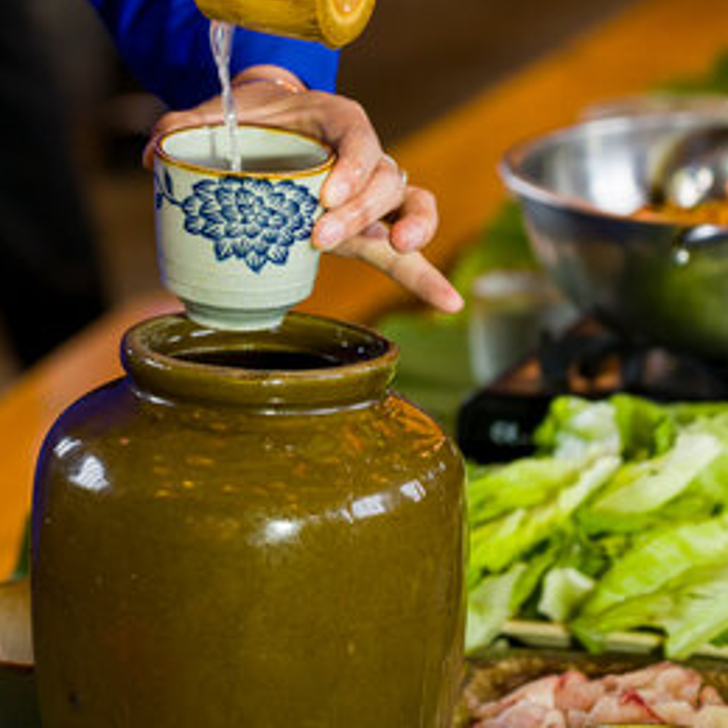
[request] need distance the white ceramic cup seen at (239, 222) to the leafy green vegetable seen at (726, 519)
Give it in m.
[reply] The white ceramic cup seen at (239, 222) and the leafy green vegetable seen at (726, 519) sit about 0.40 m from each other.
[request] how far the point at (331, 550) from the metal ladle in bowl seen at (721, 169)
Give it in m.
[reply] The straight-line distance between the point at (331, 550) and the metal ladle in bowl seen at (721, 169) is 0.77 m.
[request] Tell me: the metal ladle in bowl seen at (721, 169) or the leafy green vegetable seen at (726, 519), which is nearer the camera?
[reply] Of the two, the metal ladle in bowl seen at (721, 169) and the leafy green vegetable seen at (726, 519), the one nearest the camera is the leafy green vegetable.
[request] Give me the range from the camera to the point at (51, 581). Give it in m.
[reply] From the lens, the point at (51, 581) is about 1.24 m away.
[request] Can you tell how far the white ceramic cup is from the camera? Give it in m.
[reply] The white ceramic cup is at a depth of 1.27 m.
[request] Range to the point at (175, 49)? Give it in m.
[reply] Seen from the camera, the point at (175, 49) lies at a depth of 1.64 m.
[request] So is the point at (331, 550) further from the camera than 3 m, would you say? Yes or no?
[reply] No
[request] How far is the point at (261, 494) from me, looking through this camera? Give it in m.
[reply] Seen from the camera, the point at (261, 494) lies at a depth of 1.20 m.
